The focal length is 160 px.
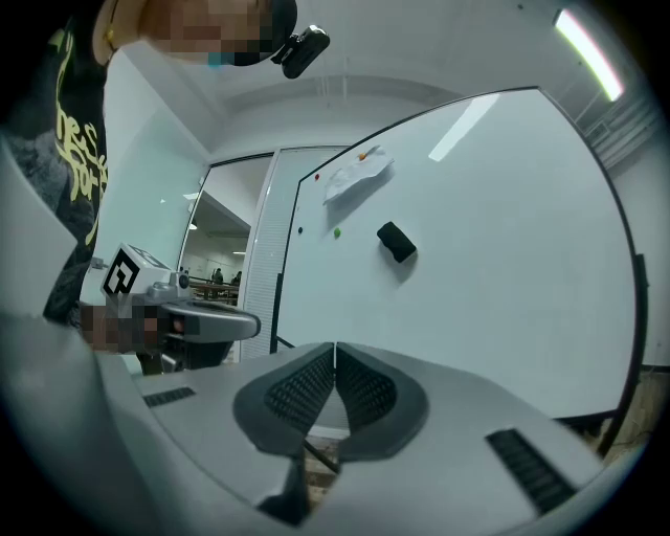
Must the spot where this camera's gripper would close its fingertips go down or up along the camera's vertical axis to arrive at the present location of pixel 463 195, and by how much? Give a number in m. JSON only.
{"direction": "up", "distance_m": 0.206}

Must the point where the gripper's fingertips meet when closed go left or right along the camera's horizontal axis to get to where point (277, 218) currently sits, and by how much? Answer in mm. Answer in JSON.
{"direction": "left", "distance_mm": 432}

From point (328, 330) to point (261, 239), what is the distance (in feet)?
3.053

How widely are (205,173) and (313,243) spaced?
1949mm

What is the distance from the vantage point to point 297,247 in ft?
2.368

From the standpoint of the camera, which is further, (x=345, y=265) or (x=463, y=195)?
(x=345, y=265)

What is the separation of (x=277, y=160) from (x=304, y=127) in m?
0.566

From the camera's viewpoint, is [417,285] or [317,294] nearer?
[417,285]

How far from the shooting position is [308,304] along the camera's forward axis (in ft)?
1.877

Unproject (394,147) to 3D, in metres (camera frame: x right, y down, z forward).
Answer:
(0.206, -0.399, 0.456)

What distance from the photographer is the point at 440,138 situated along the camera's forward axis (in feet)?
1.119

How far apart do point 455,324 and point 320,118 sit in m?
2.156

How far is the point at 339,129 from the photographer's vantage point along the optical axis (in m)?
1.394

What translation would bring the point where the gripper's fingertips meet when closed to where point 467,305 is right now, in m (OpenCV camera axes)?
(0.259, 0.028, 0.136)

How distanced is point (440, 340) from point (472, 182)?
1.166ft

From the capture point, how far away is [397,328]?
329mm

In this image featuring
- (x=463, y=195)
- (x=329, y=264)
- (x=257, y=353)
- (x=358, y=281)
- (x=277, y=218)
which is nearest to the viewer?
(x=463, y=195)

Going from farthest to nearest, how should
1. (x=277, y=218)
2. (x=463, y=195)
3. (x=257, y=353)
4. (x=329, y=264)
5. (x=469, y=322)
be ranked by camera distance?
(x=277, y=218) > (x=257, y=353) > (x=329, y=264) > (x=463, y=195) > (x=469, y=322)

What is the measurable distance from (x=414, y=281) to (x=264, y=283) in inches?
38.21

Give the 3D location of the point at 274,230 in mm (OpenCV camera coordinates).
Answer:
(-450, -237, 1136)

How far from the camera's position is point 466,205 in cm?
27.8

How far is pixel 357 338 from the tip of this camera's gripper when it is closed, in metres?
0.331

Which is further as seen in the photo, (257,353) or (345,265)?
(257,353)

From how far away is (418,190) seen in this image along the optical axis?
0.369m

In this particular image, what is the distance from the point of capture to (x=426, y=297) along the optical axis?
303 millimetres

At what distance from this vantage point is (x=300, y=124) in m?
1.440

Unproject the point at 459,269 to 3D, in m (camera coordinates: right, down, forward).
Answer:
(0.249, 0.015, 0.269)
